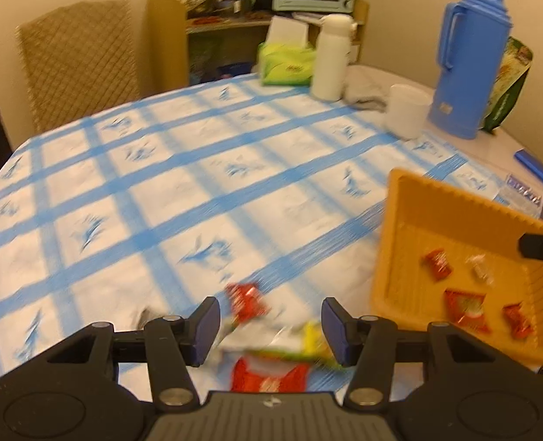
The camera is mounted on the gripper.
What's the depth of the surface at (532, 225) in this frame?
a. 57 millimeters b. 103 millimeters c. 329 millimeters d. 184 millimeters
c
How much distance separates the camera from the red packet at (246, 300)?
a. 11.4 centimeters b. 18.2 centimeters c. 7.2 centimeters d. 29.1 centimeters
d
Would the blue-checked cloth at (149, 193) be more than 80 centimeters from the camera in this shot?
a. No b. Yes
a
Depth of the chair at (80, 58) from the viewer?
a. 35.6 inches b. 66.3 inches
a
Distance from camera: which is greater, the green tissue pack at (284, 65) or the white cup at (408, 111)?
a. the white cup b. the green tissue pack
b
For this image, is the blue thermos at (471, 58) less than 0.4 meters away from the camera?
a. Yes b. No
b
